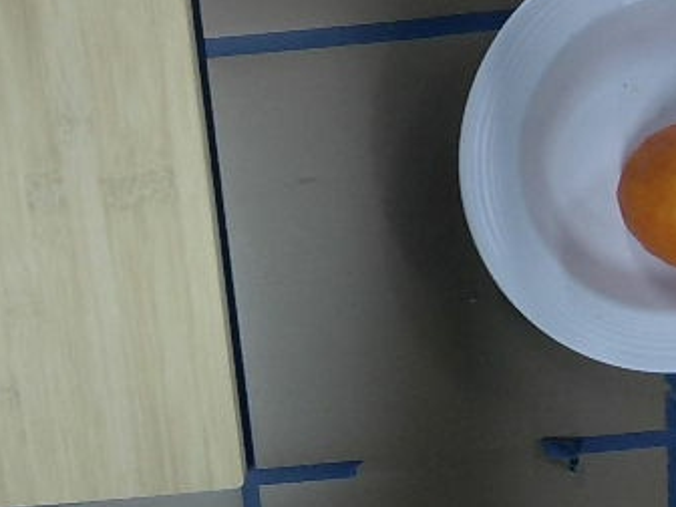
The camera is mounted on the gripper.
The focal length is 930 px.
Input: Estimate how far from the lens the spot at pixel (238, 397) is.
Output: approx. 52.0 cm
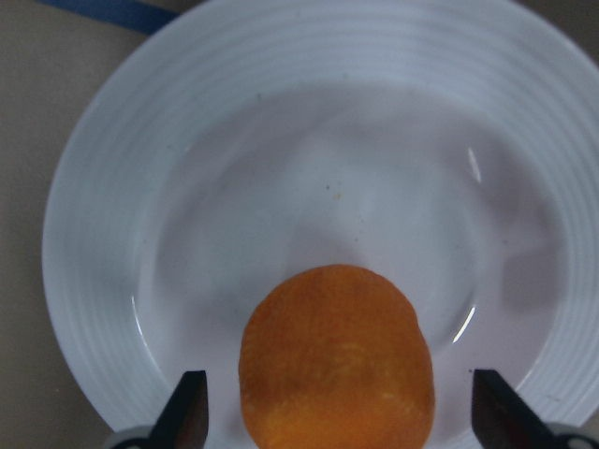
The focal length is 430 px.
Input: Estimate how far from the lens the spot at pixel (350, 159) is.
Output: approx. 15.7 cm
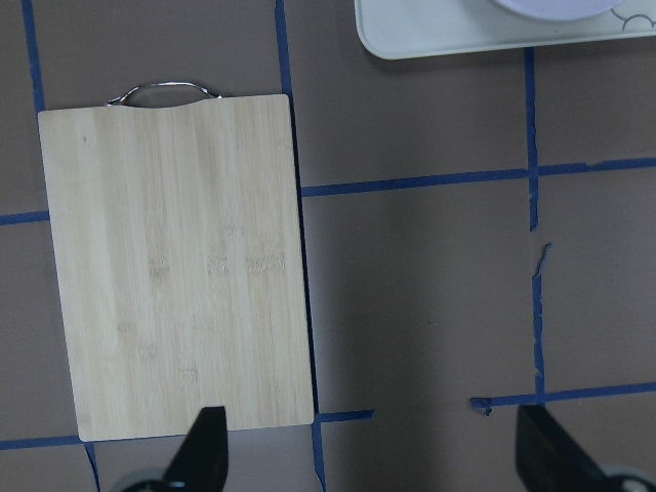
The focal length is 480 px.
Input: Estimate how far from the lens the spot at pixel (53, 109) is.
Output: approx. 46.1 cm
